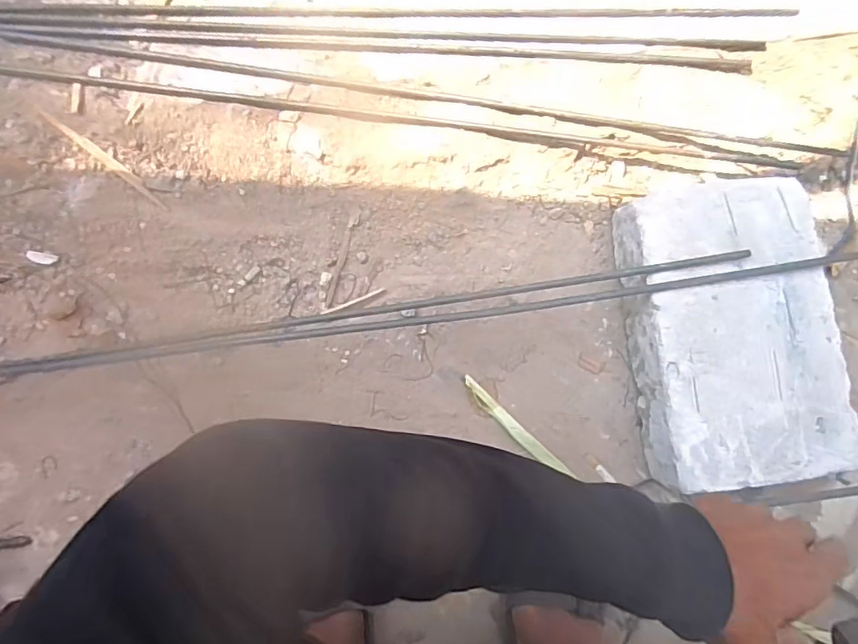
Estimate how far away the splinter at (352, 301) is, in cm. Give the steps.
Endpoints: (320, 315), (386, 289)
Real size ≈ 8.4 cm
Size in the image = sqrt((386 - 320)^2 + (315 - 289)^2) = 71 px
Focal length ≈ 530 px
Distance = focal length * real size / size in the image = 530 * 8.4 / 71 = 62.7 cm
